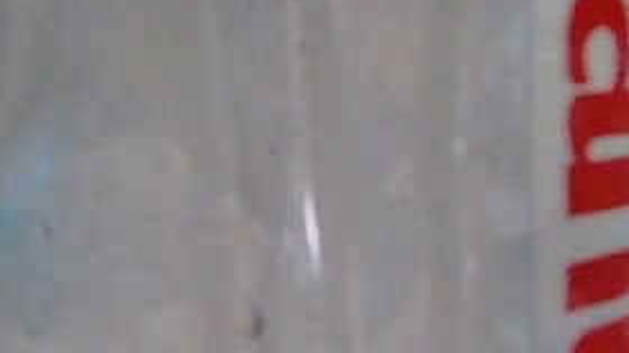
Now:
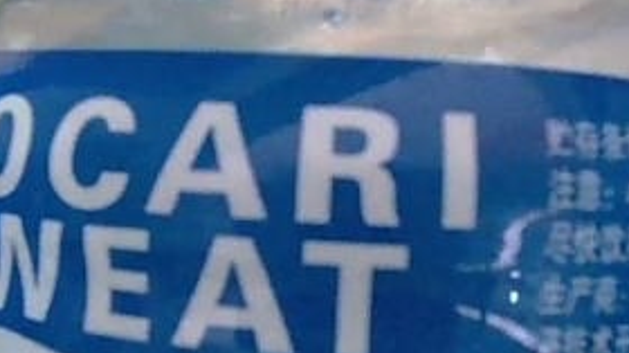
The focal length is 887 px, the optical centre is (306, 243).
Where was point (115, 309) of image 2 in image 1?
out of view
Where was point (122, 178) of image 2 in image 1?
out of view
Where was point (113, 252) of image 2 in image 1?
out of view
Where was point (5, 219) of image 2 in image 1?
out of view
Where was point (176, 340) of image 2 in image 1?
out of view
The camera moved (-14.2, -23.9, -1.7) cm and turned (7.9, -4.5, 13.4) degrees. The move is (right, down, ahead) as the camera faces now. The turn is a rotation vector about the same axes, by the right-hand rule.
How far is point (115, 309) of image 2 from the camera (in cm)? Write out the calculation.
Match in image 1: out of view, so can't triangulate
Estimated depth: about 5.5 cm
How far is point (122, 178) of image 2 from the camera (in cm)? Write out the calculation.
Match in image 1: out of view, so can't triangulate
Estimated depth: about 5.4 cm
